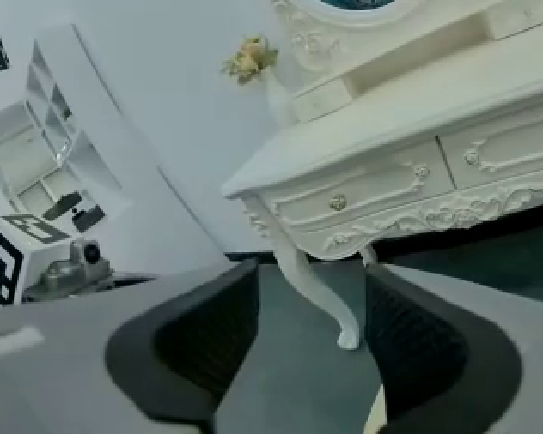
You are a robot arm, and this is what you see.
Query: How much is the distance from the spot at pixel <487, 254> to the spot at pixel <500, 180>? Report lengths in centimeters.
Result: 71.0
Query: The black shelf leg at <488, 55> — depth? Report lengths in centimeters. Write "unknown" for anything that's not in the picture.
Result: unknown
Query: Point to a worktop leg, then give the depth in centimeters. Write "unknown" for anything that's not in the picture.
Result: <322, 302>, 82.3 centimeters
